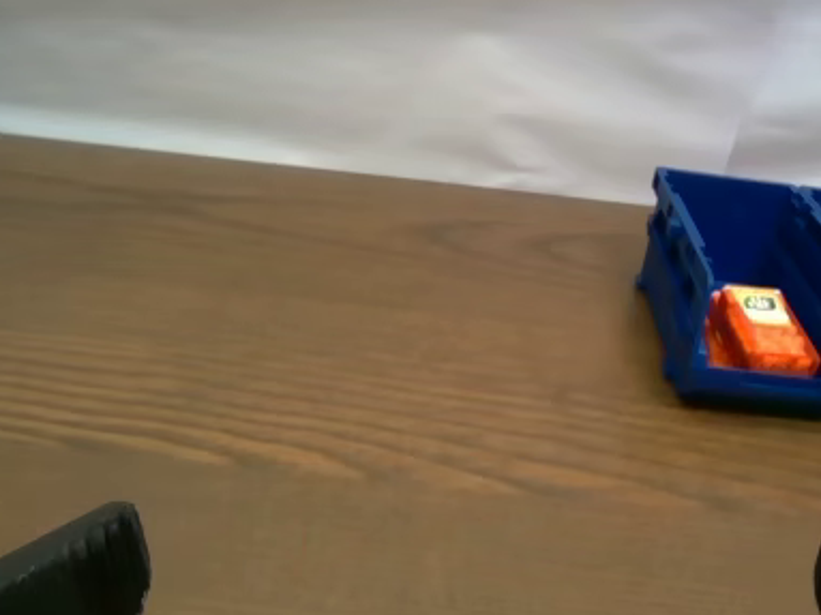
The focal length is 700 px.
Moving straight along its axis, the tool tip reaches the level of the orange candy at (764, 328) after 26.7 centimeters.
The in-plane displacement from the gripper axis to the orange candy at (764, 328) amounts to 14.4 centimeters to the right and 11.0 centimeters down.
